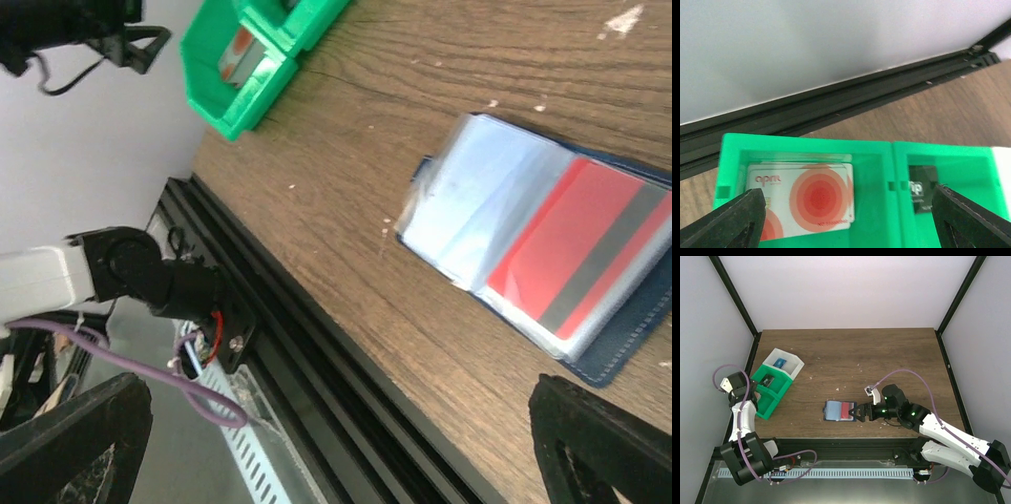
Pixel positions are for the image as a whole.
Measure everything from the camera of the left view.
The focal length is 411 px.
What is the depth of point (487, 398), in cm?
23.4
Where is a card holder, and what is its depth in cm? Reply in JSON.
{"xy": [547, 257], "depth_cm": 21.7}
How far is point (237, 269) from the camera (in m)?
0.461
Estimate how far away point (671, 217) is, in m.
0.184
